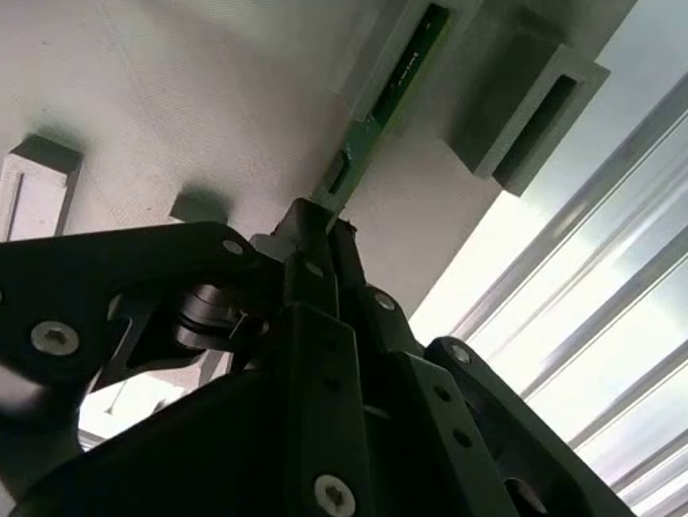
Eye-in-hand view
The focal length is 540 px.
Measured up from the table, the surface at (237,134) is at 0.0 cm.
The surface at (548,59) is 2.0 cm above the table.
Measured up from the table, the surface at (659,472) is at 0.0 cm.
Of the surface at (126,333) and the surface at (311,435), the surface at (126,333) is lower.
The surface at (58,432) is 10.2 cm above the table.
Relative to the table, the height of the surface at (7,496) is 11.3 cm.
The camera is 14.9 cm above the table.
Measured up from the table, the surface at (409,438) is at 9.3 cm.
